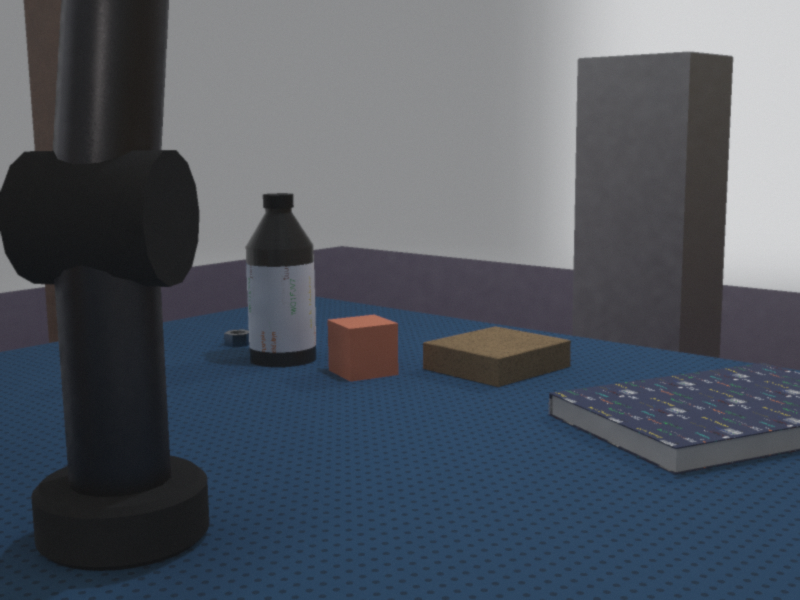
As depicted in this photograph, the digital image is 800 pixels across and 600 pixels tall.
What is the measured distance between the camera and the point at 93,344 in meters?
0.522

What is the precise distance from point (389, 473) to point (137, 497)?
7.48 inches

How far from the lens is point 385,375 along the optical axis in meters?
0.925

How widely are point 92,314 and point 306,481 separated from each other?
20.3 centimetres

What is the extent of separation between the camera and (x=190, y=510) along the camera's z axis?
545 mm

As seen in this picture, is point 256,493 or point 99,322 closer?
point 99,322

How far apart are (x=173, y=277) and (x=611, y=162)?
2.446m

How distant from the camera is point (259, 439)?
74.4 cm

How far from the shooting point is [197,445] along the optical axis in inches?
28.81

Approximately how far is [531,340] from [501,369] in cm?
7.8

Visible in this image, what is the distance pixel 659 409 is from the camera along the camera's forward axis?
0.744 m

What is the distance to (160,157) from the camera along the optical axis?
513mm

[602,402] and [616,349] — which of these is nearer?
[602,402]

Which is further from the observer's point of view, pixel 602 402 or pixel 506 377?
pixel 506 377

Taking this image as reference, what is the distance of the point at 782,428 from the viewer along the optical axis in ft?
2.280

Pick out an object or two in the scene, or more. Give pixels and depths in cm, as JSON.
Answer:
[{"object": "nut", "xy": [236, 338], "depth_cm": 105.5}, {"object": "bottle", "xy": [280, 288], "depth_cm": 95.2}]

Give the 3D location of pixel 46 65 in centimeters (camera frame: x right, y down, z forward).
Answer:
(-83.9, -55.7, 234.8)

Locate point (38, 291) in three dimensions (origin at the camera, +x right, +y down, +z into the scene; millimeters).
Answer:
(-1975, -46, 5406)
